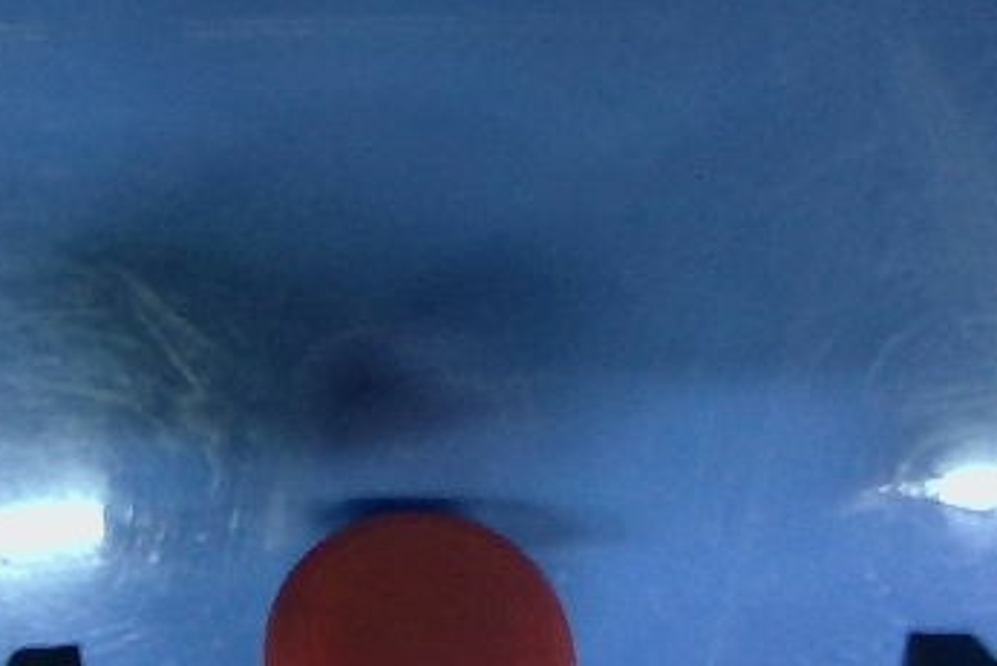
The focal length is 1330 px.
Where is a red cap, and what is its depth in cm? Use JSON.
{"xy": [419, 655], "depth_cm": 16.0}
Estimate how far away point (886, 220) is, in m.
0.153
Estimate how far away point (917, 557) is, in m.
0.193
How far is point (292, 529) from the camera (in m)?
0.186
